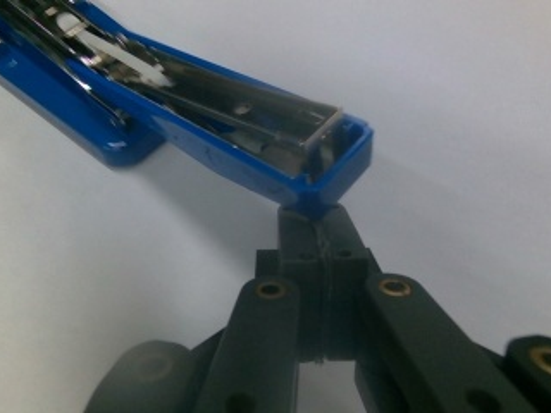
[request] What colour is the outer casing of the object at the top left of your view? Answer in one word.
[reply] Blue
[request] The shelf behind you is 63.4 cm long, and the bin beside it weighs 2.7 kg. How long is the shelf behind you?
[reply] The shelf behind me is 63.4 cm long.
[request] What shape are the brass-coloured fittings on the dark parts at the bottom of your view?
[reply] They are round, like small rings.
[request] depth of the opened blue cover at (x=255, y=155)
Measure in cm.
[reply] 9 centimeters
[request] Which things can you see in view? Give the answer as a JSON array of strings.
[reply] ["stapler", "gripper fingers", "white surface"]
